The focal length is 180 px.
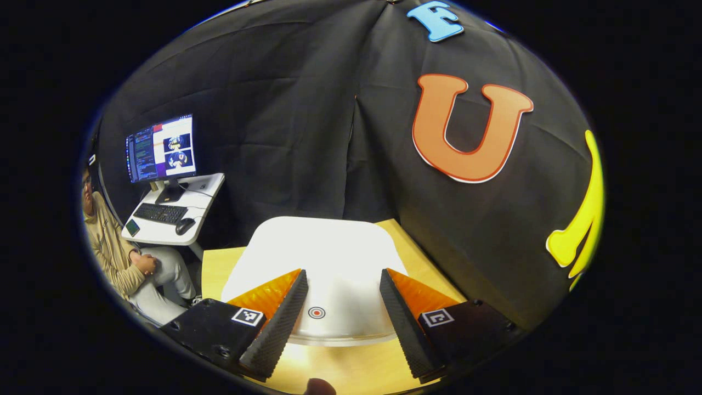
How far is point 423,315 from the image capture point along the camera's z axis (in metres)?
0.067

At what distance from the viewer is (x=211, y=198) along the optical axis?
0.627 m

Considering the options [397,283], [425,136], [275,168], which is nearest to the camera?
[397,283]

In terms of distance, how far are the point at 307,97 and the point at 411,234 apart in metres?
0.702

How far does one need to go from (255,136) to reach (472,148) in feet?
2.545

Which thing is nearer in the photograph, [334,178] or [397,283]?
[397,283]

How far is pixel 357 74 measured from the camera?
501mm

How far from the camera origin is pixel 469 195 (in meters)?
0.324

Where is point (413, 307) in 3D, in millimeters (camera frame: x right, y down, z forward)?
(39, 73, 84)

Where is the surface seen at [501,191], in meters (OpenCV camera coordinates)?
(0.300, -0.023, 0.252)

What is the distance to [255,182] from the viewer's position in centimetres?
78.4

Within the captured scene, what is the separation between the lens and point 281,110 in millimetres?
571

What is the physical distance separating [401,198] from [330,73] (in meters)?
0.589

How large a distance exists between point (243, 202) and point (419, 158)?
90.1 cm

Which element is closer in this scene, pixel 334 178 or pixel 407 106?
pixel 407 106

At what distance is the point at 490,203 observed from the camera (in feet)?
0.919

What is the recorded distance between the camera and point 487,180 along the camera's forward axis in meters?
0.279

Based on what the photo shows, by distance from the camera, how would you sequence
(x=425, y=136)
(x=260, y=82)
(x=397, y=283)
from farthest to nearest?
(x=260, y=82) > (x=425, y=136) > (x=397, y=283)

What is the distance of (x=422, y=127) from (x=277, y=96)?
550 millimetres

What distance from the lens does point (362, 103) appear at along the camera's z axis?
0.552m

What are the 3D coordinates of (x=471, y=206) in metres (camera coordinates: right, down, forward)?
(0.269, 0.010, 0.322)

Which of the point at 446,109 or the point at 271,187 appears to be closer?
the point at 446,109

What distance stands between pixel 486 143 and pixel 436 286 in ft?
1.553
